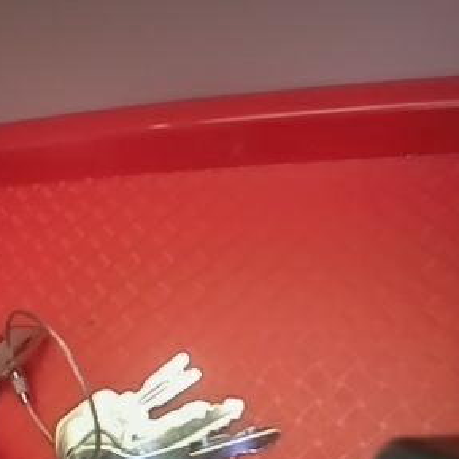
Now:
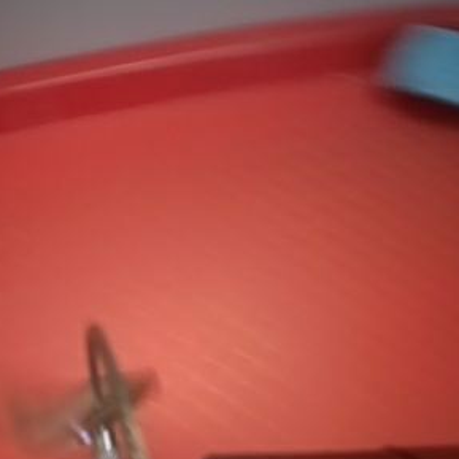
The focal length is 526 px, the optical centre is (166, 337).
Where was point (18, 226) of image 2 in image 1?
[160, 279]
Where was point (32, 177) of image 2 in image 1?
[187, 226]
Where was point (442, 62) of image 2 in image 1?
out of view
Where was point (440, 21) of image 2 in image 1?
out of view
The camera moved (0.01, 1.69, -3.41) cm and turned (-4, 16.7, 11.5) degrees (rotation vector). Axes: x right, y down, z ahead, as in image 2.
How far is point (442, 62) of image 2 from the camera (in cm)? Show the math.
Match in image 1: out of view, so can't triangulate
Depth ≈ 19.0 cm
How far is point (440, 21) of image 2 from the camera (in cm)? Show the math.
Match in image 1: out of view, so can't triangulate
Depth ≈ 19.3 cm
